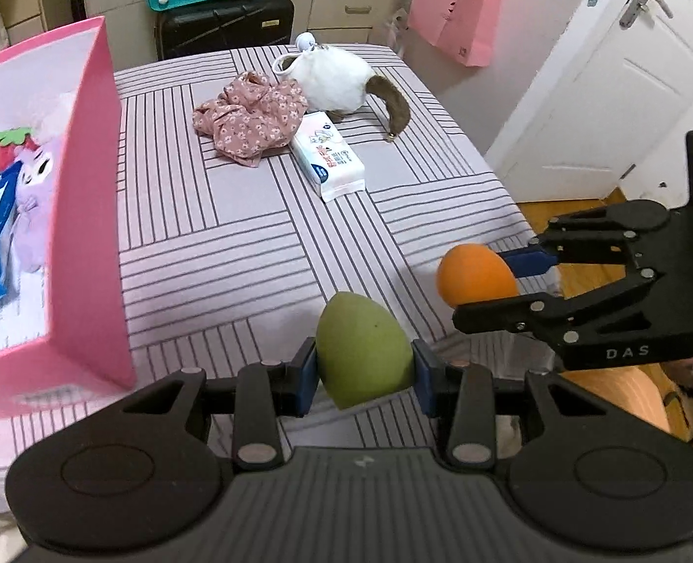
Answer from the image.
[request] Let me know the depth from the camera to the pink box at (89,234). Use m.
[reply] I'd say 0.170 meters.
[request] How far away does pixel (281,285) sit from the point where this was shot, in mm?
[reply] 250 millimeters, roughly.
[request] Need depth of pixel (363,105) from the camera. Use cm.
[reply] Close to 36.0 centimeters.
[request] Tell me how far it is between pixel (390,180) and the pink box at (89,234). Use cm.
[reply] About 24.5 centimeters.
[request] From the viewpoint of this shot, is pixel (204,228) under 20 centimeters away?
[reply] no
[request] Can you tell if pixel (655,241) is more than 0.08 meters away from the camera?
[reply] yes
